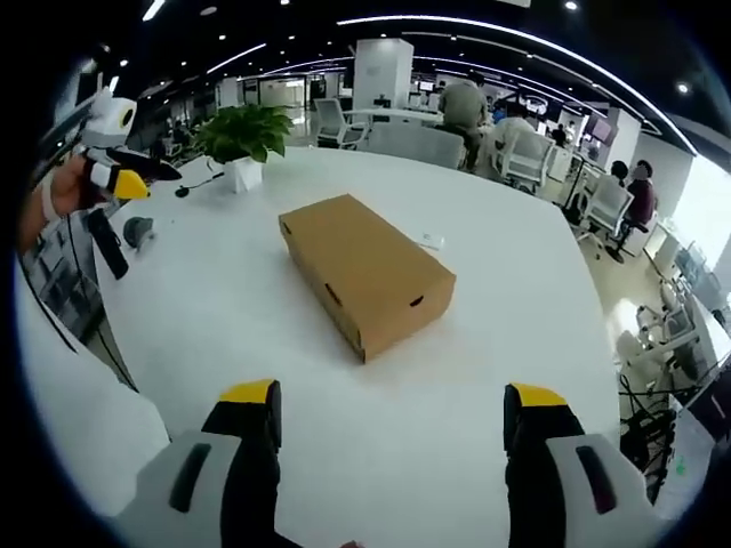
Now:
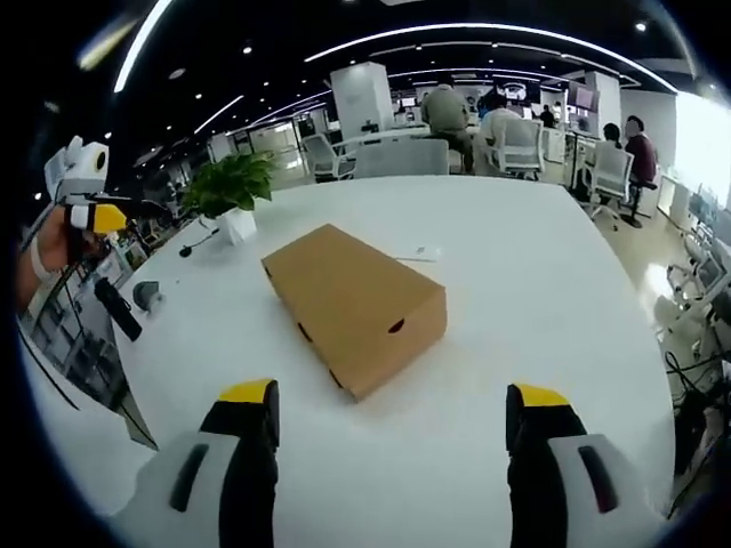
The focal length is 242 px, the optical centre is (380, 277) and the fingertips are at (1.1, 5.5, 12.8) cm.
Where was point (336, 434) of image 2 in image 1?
[343, 393]
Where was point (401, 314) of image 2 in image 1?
[420, 292]
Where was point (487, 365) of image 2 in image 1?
[480, 353]
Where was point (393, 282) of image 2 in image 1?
[411, 261]
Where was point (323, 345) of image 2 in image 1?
[347, 307]
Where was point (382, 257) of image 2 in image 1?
[401, 237]
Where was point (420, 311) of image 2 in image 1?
[430, 292]
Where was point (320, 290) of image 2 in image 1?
[341, 255]
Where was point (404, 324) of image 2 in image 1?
[422, 301]
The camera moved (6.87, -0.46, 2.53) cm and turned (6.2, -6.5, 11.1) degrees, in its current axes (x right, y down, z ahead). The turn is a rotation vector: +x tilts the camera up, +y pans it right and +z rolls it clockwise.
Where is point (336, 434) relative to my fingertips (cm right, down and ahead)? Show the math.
In image 1: (343, 393)
Lens distortion: too large to triangulate
Depth by eye ≈ 24.8 cm
Right of the camera ≈ -5.4 cm
Down from the camera ≈ 19.3 cm
Offset = (right, down, depth) - fingertips = (-5.4, 19.3, 24.8) - (1.1, 5.5, 12.8) = (-6.5, 13.8, 12.0) cm
Would closing now pinch that exact spot? no
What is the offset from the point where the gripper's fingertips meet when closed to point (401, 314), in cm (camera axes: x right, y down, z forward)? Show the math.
In image 1: (420, 292)
Lens distortion: small
With the camera's turn undone = (420, 292) rotated by (-6.2, 6.5, -11.1) degrees = (454, 308)
Shift in x = 454 - 401 = 53 px
Pixels from centre = 454 - 380 = 74 px
Depth = (focal length * move right - pixels from centre * move ahead) / shift = (242 * 6.87 - 74 * 2.53) / 53 = (1662.54 - 187.22) / 53 = 1475.32 / 53 = 27.8 cm
Right of the camera = (x - centre x) * depth / focal length = (401 - 380) * 27.8 / 242 = 2.4 cm
Down from the camera = (y - centre y) * depth / focal length = (314 - 277) * 27.8 / 242 = 4.3 cm
Offset = (right, down, depth) - fingertips = (2.4, 4.3, 27.8) - (1.1, 5.5, 12.8) = (1.3, -1.2, 15.0) cm
Would closing now pinch that exact spot? no
